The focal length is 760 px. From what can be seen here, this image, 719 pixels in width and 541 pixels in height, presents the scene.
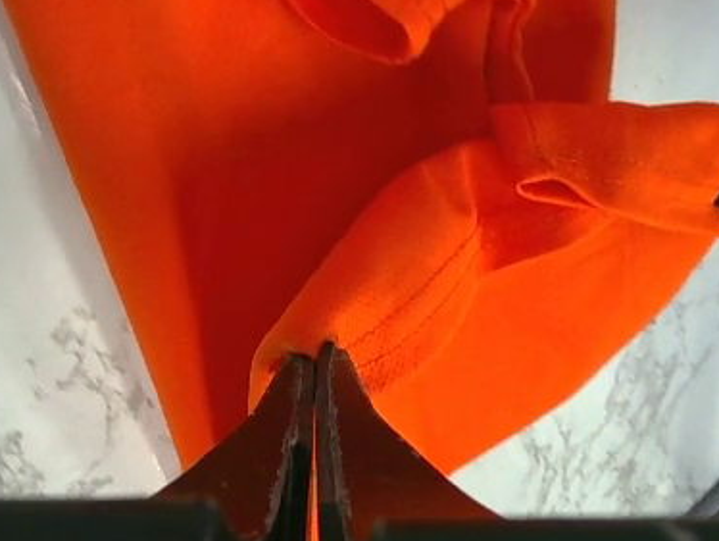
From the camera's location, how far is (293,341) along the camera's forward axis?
14.6cm

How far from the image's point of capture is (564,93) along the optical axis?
0.256m

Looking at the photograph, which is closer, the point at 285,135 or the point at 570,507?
the point at 285,135

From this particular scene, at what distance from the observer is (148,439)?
0.736ft

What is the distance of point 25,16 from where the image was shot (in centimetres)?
15.8

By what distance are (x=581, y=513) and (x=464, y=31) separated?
32.7 centimetres

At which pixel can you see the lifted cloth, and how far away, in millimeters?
[466,249], 188 millimeters

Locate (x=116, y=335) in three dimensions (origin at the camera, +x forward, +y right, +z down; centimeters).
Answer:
(20.4, -6.7, 1.8)

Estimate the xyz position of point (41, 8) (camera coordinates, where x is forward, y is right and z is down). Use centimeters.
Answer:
(15.9, -6.9, -5.7)

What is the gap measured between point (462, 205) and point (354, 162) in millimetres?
47

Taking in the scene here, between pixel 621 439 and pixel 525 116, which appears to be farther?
pixel 621 439

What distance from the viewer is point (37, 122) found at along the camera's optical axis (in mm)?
171

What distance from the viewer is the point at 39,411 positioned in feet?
0.647

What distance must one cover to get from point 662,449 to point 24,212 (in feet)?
1.469

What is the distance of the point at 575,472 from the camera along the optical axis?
0.427 m

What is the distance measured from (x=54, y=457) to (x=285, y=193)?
0.321 ft

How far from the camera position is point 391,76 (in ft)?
0.733

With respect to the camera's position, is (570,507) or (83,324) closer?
(83,324)
